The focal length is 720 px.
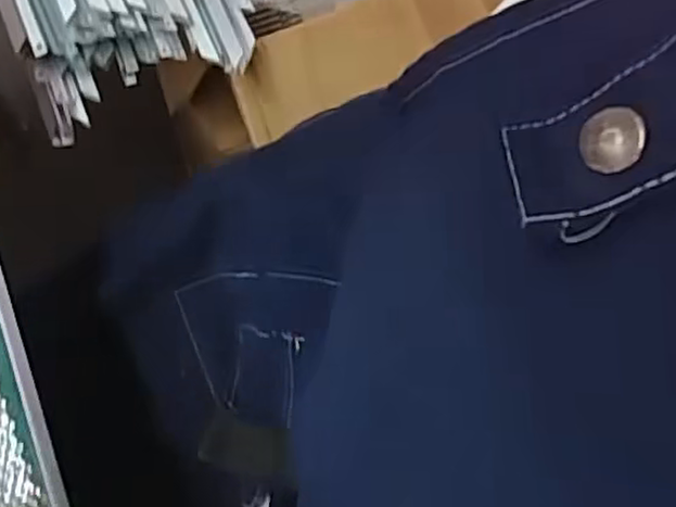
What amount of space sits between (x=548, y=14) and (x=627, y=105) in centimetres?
4.5

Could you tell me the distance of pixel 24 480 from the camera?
306mm

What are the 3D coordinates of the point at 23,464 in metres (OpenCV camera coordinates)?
(-0.136, 0.090, 0.307)

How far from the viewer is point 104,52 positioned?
0.54 m

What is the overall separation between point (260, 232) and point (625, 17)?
235 mm

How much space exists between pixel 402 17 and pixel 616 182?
477mm

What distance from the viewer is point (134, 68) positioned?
21.60 inches

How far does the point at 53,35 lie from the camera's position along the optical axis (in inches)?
19.81

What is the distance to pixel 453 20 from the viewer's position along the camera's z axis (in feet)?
1.95

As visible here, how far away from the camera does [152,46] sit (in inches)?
21.03

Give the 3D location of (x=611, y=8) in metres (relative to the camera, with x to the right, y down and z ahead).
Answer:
(0.066, -0.060, 0.179)

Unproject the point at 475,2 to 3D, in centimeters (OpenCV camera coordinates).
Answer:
(11.2, -20.7, 59.6)

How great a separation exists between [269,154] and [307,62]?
7.49 inches

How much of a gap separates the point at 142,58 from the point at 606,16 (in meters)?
0.44

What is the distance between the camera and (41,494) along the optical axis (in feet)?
1.00

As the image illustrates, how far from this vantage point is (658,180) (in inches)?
6.02

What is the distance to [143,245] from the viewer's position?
1.378ft
